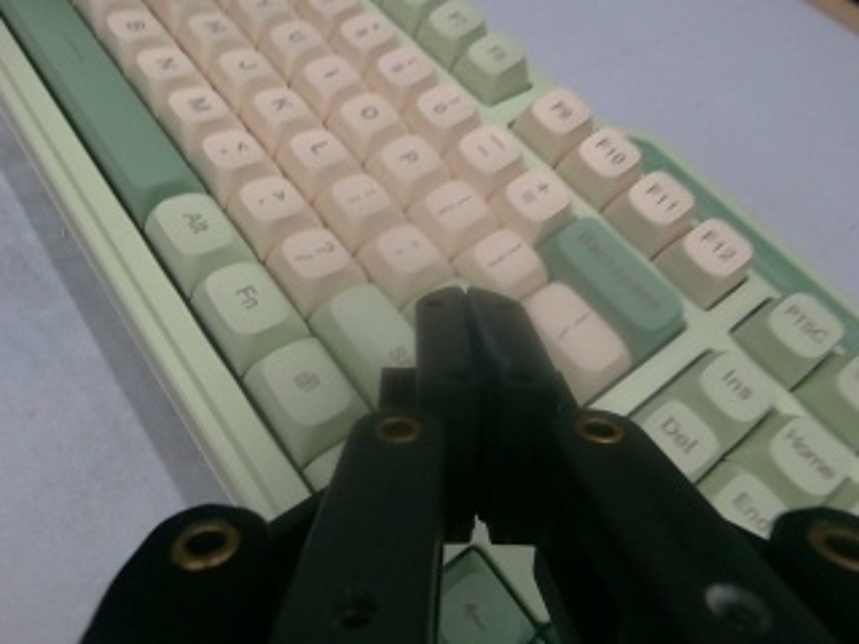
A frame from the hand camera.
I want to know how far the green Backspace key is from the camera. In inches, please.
5.4 in.

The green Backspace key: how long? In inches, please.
1.4 in.

